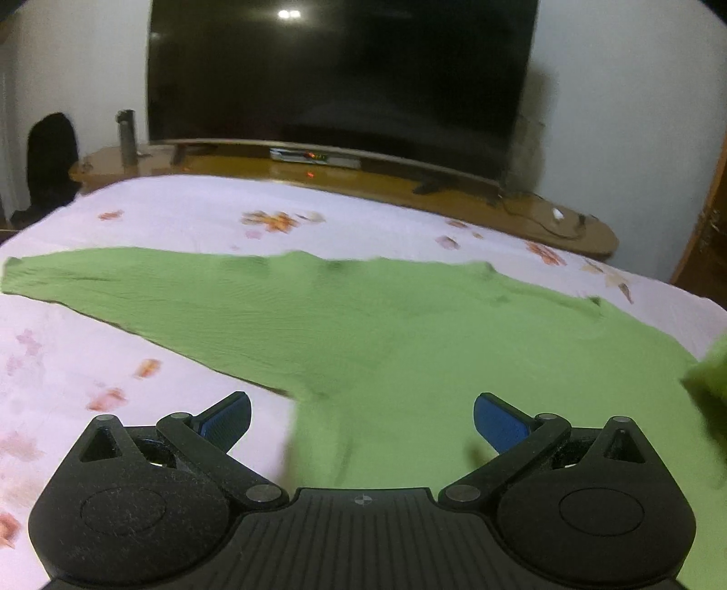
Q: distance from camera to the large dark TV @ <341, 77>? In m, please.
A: 0.718 meters
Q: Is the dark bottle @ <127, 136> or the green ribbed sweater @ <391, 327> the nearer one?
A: the green ribbed sweater
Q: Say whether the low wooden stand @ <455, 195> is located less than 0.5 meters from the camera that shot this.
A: no
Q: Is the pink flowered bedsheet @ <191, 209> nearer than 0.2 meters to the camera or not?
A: no
